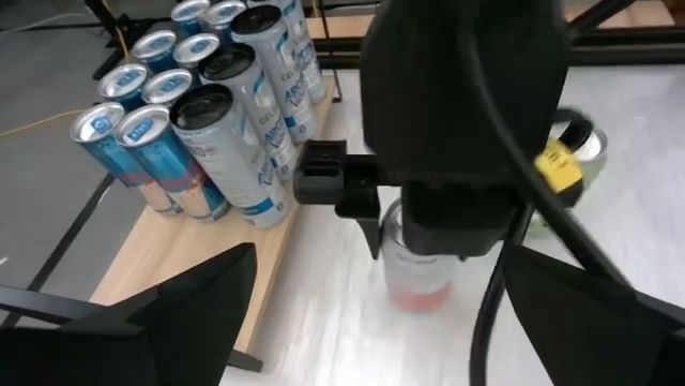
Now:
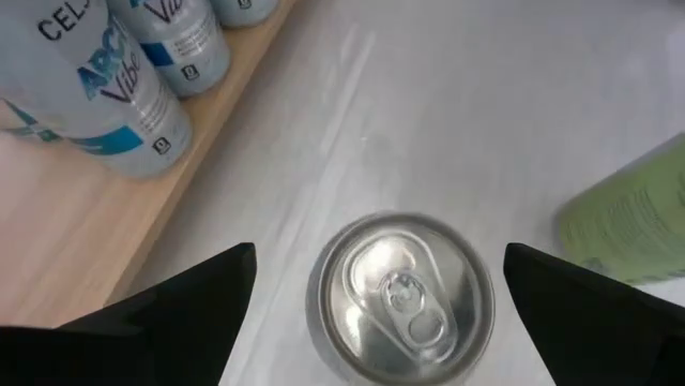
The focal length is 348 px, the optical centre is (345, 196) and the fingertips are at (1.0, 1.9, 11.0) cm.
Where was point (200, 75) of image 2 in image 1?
[289, 170]
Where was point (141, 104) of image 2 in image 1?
[274, 187]
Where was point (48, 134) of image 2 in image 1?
[222, 213]
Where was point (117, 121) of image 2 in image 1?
[265, 195]
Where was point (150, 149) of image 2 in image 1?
[275, 208]
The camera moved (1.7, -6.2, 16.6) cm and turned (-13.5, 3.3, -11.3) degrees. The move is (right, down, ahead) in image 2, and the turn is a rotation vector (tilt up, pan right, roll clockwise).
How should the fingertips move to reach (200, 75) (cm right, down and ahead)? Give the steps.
Match in image 1: (289, 170)
Lens distortion: small
Corrected for the turn = (289, 170) rotated by (13.5, -3.3, 11.3) degrees = (280, 71)
Parallax in x = 280 - 200 = 80 px
Pixels from centre = 280 - 345 = -65 px
Depth = (focal length × move right - pixels from centre × move ahead) / parallax = (348 × 1.7 - (-65) × 16.6) / 80 = (591.6 - (-1079)) / 80 = 1670.6 / 80 = 20.9 cm
Right of the camera = (x - centre x) × depth / focal length = (200 - 345) × 20.9 / 348 = -8.7 cm
Down from the camera = (y - centre y) × depth / focal length = (75 - 196) × 20.9 / 348 = -7.3 cm
From the fingertips = (right, down, depth) - fingertips = (-8.7, -7.3, 20.9) - (1.0, 1.9, 11.0) = (-9.7, -9.2, 9.9) cm
Between the fingers? no
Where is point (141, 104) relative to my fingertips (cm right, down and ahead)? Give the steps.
Match in image 1: (274, 187)
Lens distortion: small
Corrected for the turn = (274, 187) rotated by (13.5, -3.3, 11.3) degrees = (261, 86)
Parallax in x = 261 - 141 = 120 px
Pixels from centre = 261 - 345 = -84 px
Depth = (focal length × move right - pixels from centre × move ahead) / parallax = (348 × 1.7 - (-84) × 16.6) / 120 = (591.6 - (-1394.4)) / 120 = 1986 / 120 = 16.6 cm
Right of the camera = (x - centre x) × depth / focal length = (141 - 345) × 16.6 / 348 = -9.7 cm
Down from the camera = (y - centre y) × depth / focal length = (104 - 196) × 16.6 / 348 = -4.4 cm
From the fingertips = (right, down, depth) - fingertips = (-9.7, -4.4, 16.6) - (1.0, 1.9, 11.0) = (-10.7, -6.3, 5.6) cm
Between the fingers? no
